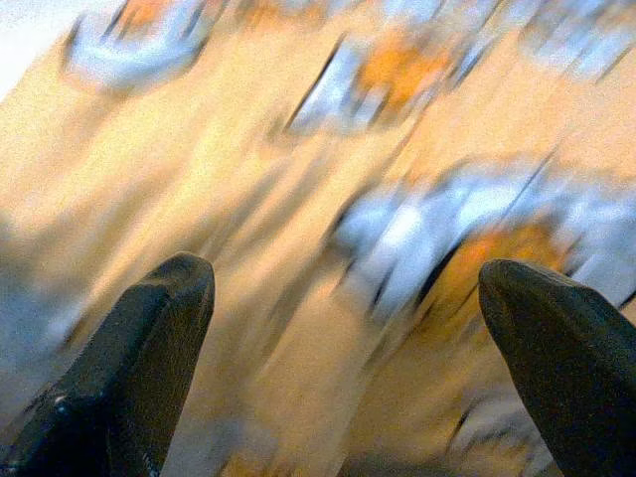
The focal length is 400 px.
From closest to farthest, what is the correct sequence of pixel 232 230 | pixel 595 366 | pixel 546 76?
pixel 595 366, pixel 232 230, pixel 546 76

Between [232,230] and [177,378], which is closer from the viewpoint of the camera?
[177,378]

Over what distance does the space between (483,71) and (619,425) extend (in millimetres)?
409

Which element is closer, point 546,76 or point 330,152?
point 330,152

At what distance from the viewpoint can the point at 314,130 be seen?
30.4cm

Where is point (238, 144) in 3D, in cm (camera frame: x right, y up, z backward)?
(-5.9, 6.6, -29.9)

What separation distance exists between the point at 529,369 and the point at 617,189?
1.123 ft

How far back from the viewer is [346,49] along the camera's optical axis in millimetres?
345

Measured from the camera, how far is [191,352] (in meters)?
0.09

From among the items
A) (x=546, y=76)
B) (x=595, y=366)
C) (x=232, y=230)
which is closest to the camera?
(x=595, y=366)

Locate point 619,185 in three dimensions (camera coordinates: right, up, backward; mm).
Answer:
(259, 42, -347)

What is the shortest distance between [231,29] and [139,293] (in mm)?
348

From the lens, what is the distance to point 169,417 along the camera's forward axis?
0.251 ft

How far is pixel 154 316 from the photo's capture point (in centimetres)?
7.0

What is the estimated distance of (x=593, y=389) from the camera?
0.07m

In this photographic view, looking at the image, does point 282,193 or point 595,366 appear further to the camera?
point 282,193

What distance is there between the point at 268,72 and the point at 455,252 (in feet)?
0.68

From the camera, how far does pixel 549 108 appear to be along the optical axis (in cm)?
38.0

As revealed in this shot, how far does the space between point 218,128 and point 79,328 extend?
183 millimetres

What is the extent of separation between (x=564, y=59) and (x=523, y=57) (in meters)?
0.05

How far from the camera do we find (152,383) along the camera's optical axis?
0.07 m

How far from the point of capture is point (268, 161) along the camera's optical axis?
297 millimetres

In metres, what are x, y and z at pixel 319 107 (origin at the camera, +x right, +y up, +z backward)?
(0.002, 0.102, -0.325)
